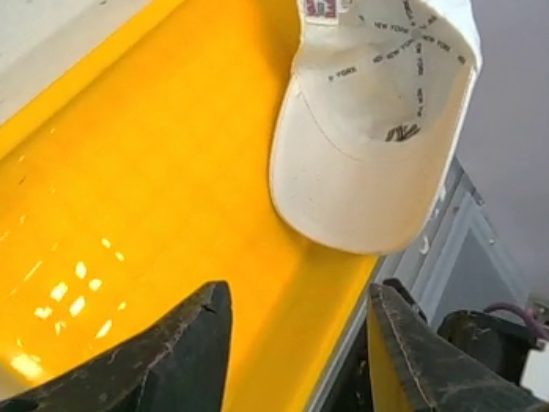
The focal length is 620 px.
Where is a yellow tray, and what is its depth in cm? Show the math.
Position in the image: (128, 192)
Endpoints: (67, 72), (316, 376)
Apparent span = √((316 - 67)² + (376 - 72)²) = 393 px
Real span ≈ 24.4 cm
Depth = focal length × real span / apparent span = 620 × 24.4 / 393 = 38.5 cm
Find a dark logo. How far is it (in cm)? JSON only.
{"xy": [403, 134], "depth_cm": 51.8}
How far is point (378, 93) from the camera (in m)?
0.526
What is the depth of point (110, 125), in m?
0.402
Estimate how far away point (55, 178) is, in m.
0.370
